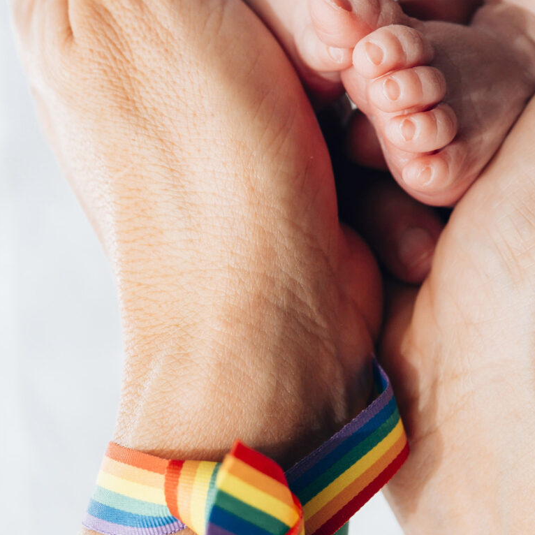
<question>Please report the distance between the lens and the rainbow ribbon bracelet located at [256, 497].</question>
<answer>30.4 centimeters, roughly.</answer>
